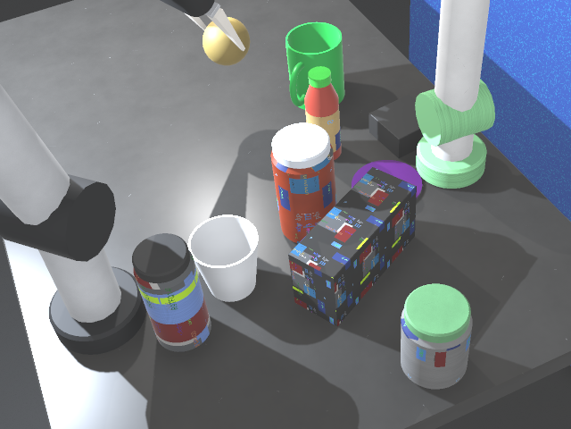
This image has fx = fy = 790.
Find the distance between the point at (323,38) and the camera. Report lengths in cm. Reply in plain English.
119.6 cm.

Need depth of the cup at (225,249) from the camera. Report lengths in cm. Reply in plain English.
The cup at (225,249) sits about 98.0 cm away.

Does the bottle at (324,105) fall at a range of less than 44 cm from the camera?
no

